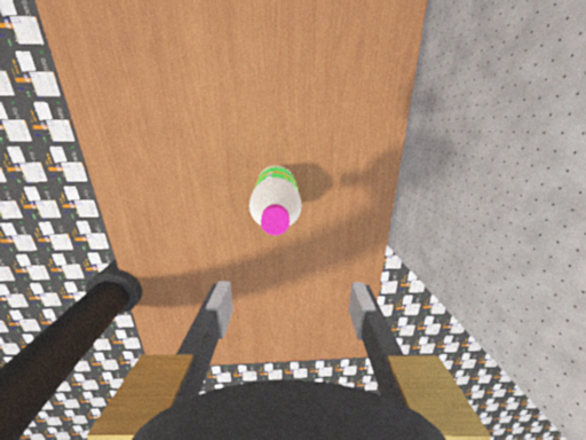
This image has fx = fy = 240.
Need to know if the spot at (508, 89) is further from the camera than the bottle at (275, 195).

Yes

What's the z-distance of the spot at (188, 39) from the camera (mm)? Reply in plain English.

In this image, the depth of the spot at (188, 39) is roughly 317 mm.

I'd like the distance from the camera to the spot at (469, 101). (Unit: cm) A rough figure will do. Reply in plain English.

The depth of the spot at (469, 101) is 62 cm.

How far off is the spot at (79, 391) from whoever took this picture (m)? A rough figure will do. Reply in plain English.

The depth of the spot at (79, 391) is 1.65 m.

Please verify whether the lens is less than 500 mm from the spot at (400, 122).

Yes

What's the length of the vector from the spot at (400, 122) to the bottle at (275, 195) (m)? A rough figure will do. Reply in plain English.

The distance from the spot at (400, 122) to the bottle at (275, 195) is 0.25 m.

